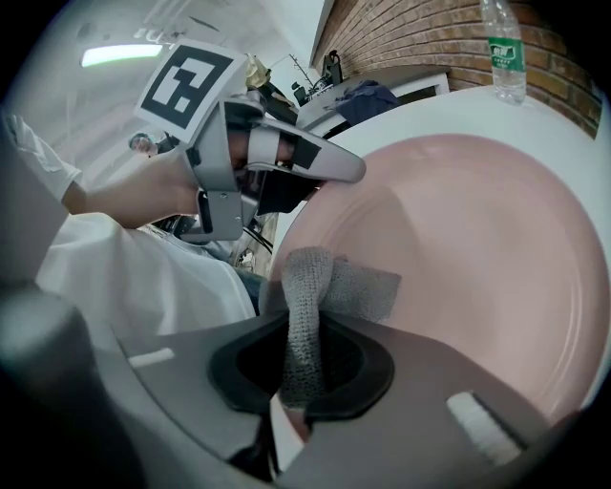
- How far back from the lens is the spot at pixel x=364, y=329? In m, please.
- ~0.067 m
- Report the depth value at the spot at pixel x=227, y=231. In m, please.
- ~0.126 m
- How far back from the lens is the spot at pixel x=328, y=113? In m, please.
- ~0.484 m
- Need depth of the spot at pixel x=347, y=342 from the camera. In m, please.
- ~0.061 m
